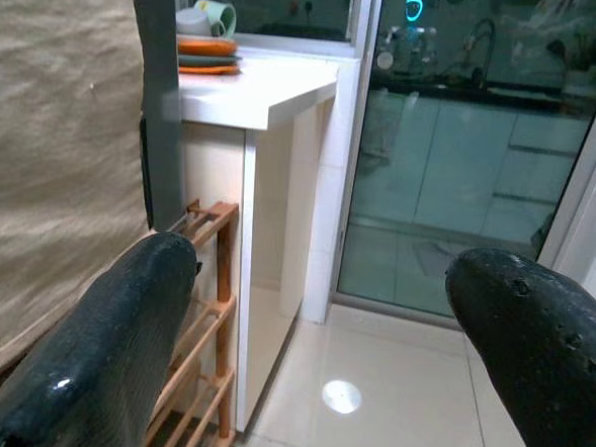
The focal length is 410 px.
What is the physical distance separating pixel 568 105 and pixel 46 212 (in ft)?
4.117

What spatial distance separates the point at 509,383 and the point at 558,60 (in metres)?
1.254

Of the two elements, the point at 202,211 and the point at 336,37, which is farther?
the point at 336,37

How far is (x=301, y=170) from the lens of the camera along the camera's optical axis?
34.80 inches

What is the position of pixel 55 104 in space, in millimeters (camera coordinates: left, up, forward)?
(177, 87, 290)

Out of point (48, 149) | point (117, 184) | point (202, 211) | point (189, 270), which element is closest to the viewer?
point (189, 270)

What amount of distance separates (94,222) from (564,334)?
14.40 inches

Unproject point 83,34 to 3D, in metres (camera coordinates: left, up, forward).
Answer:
(0.163, 0.144, 0.303)

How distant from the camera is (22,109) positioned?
267 millimetres

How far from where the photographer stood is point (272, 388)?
1.026 m

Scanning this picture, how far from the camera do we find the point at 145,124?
401mm

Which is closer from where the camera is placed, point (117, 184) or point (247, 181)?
point (117, 184)

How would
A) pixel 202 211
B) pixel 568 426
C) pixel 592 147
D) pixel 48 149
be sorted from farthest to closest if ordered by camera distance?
1. pixel 592 147
2. pixel 202 211
3. pixel 48 149
4. pixel 568 426

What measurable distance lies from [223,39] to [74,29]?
1.993 ft

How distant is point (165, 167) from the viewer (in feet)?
1.506

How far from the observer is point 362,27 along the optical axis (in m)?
0.950

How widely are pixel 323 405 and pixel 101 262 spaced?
793mm

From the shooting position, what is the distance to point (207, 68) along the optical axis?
80.8 centimetres

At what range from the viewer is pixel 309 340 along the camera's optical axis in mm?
1180

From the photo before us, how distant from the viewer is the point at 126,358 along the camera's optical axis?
0.207ft

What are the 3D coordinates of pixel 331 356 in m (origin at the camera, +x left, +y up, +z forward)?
(-0.092, -0.371, 1.139)

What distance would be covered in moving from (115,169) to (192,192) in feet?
0.932

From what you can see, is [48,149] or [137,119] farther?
[137,119]
